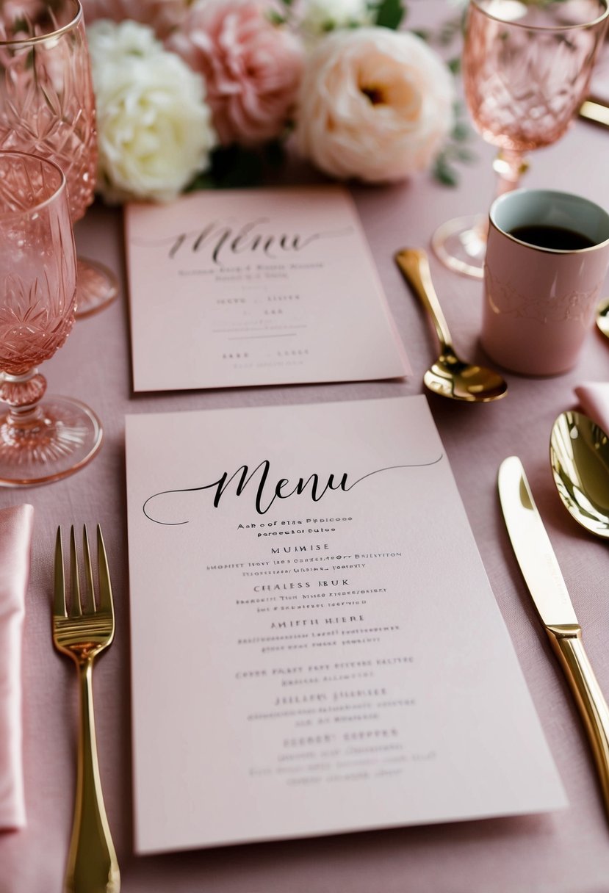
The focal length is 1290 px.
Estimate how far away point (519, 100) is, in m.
0.703
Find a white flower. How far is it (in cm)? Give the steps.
Position in the image: (146, 115)
Edges: (125, 23), (164, 199)
Apparent size = √((164 − 125)² + (199 − 23)²) = 180 px
Actual size ≈ 10.3 cm
Distance = focal length × actual size ÷ apparent size = 1290 × 10.3 ÷ 180 = 73.8 cm
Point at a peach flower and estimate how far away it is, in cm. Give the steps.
Position in the image: (374, 104)
Edges: (301, 151), (442, 62)
Apparent size = √((442 − 301)² + (151 − 62)²) = 167 px
Actual size ≈ 9.7 cm
Distance = focal length × actual size ÷ apparent size = 1290 × 9.7 ÷ 167 = 74.9 cm
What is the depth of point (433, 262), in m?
0.730
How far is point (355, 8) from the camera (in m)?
0.795
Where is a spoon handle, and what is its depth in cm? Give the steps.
Position in the image: (424, 289)
Edges: (405, 248), (452, 351)
Apparent size = √((452 − 405)² + (351 − 248)²) = 113 px
Actual size ≈ 6.2 cm
Distance = focal length × actual size ÷ apparent size = 1290 × 6.2 ÷ 113 = 70.8 cm
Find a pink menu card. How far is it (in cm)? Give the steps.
Position in the image: (316, 632)
Edges: (212, 410), (402, 822)
Apparent size = √((402 − 212)² + (822 − 410)²) = 454 px
Actual size ≈ 19.1 cm
Distance = focal length × actual size ÷ apparent size = 1290 × 19.1 ÷ 454 = 54.3 cm
